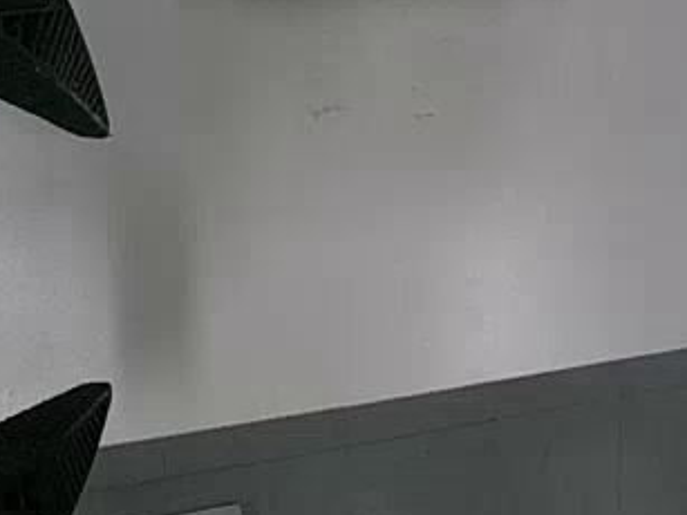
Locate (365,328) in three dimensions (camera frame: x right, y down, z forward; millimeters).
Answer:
(10, 34, 235)

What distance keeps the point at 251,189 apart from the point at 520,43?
6.12 inches

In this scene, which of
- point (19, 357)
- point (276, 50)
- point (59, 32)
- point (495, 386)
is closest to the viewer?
point (59, 32)

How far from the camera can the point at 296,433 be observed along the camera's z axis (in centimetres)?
105.4

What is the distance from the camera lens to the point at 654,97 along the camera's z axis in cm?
28.2

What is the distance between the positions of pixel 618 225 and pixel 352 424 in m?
0.919

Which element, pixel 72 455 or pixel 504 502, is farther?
pixel 504 502

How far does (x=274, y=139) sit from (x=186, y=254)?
0.207 feet

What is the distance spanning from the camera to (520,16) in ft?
0.821

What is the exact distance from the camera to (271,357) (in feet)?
0.725

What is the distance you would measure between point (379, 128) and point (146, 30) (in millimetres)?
109

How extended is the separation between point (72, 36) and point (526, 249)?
22.4 cm

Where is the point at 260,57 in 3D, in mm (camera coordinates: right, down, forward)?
(-36, -87, 209)

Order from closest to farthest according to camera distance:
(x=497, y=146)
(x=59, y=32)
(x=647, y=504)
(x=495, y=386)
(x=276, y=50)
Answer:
(x=59, y=32), (x=276, y=50), (x=497, y=146), (x=495, y=386), (x=647, y=504)

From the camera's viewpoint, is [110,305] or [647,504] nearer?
[110,305]

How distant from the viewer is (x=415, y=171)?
23.7 cm

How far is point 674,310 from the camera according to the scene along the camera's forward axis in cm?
29.9

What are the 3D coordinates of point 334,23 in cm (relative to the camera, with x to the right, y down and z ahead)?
(-0.4, -10.5, 21.9)

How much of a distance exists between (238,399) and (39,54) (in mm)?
156

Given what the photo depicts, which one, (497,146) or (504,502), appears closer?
(497,146)

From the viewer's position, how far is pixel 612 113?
0.273 m

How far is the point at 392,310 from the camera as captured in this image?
239 mm

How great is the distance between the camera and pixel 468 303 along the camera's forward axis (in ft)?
0.831
